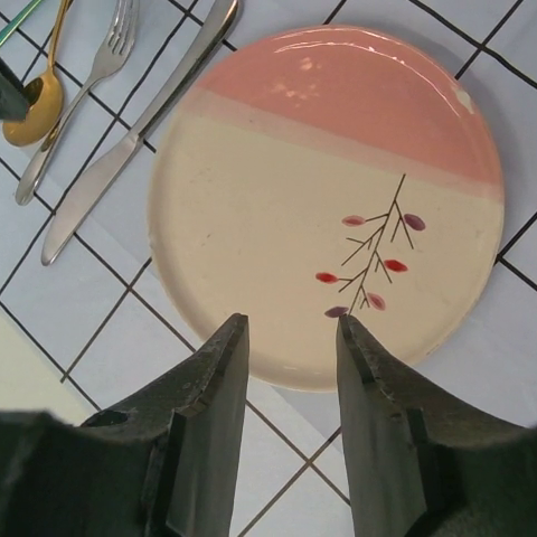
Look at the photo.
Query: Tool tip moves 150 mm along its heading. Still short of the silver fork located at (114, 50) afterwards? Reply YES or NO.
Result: YES
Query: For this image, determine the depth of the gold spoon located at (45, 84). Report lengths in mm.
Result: 331
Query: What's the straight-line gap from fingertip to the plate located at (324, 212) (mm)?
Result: 143
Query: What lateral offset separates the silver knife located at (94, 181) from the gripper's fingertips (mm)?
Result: left: 139
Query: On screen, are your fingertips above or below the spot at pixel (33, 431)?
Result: above
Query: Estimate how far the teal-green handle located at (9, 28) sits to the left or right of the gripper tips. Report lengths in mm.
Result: left: 208
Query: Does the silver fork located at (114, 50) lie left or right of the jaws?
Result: left
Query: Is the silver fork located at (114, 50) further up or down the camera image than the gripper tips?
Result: up
